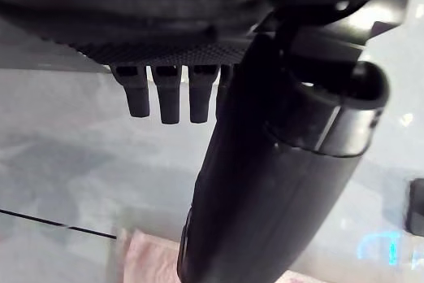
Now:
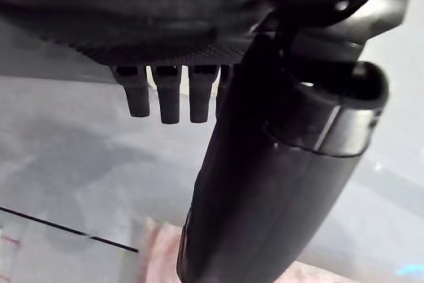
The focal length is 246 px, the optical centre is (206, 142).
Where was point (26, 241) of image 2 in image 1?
[3, 235]
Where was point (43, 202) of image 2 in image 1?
[18, 199]
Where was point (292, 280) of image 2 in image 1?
hidden
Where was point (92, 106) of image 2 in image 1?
[61, 101]
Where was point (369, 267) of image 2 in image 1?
[326, 258]
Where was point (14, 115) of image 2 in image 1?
out of view
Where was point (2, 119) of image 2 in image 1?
out of view
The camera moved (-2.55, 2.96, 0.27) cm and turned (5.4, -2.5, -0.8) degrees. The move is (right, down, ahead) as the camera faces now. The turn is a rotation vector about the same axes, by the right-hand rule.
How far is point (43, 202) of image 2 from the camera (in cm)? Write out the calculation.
Match in image 1: (18, 199)
Lens distortion: small
Corrected for the turn = (18, 199) rotated by (-5.4, 2.5, 0.8) degrees = (29, 219)
Shift in y = 219 - 202 = 17 px
Pixels from centre = 219 - 142 = 77 px
Depth = (focal length × move down - pixels from centre × move ahead) / shift = (246 × 2.96 - 77 × 0.27) / 17 = (728.16 - 20.79) / 17 = 707.37 / 17 = 41.6 cm
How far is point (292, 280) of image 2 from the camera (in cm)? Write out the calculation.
Match in image 1: hidden, so can't triangulate
Depth ≈ 24.0 cm
